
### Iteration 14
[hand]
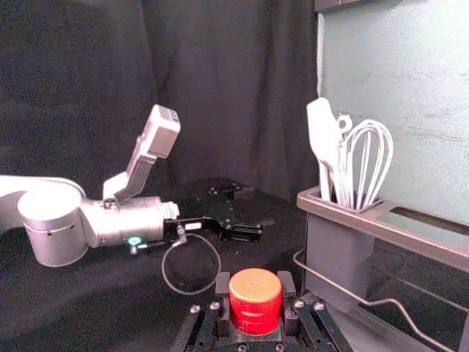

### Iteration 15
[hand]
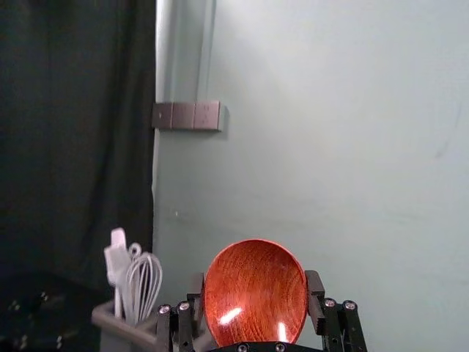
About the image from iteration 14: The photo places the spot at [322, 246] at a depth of 312 millimetres.
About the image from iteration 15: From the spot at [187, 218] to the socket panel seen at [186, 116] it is 343 millimetres.
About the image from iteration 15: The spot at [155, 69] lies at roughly 1004 millimetres from the camera.
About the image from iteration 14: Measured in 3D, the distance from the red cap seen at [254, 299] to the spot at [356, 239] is 185 millimetres.
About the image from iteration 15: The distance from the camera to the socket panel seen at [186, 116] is 932 millimetres.
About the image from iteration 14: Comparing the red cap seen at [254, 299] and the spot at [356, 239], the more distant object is the spot at [356, 239].
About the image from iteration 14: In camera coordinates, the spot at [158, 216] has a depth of 362 millimetres.
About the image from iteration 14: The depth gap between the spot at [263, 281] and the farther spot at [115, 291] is 276 millimetres.
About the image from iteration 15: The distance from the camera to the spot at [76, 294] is 737 millimetres.
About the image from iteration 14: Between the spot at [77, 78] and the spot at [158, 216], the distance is 469 millimetres.
